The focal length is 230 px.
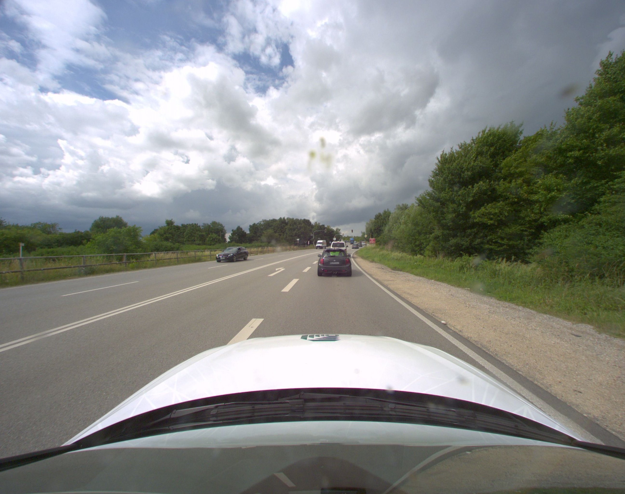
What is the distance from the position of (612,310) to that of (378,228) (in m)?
64.7

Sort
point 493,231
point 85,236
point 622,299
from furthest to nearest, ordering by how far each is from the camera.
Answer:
point 85,236, point 493,231, point 622,299

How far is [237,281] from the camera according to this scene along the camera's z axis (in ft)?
34.1

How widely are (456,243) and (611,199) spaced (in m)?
7.36

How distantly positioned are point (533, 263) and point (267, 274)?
11637mm

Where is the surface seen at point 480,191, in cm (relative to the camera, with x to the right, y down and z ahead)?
(1058, -344, 1508)

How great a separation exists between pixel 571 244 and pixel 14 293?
19.1 m

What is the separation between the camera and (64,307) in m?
6.16

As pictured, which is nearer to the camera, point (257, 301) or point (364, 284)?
point (257, 301)

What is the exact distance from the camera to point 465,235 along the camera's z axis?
16227 mm

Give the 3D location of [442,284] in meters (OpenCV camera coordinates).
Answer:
(5.47, 1.65, 10.21)

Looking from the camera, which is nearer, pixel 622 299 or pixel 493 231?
pixel 622 299

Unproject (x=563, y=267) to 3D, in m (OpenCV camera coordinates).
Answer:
(8.18, 0.73, 7.75)

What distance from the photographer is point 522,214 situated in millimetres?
13790

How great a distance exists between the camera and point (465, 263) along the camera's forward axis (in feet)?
39.5

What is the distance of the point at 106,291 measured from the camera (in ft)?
27.9

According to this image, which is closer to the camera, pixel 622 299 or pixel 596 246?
pixel 622 299

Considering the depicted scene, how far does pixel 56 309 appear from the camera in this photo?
5.98 metres

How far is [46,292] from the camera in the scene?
8372 millimetres

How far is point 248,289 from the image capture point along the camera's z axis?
329 inches

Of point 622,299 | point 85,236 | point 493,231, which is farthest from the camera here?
point 85,236

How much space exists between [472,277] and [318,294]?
712cm

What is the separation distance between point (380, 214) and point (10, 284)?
68.0 metres
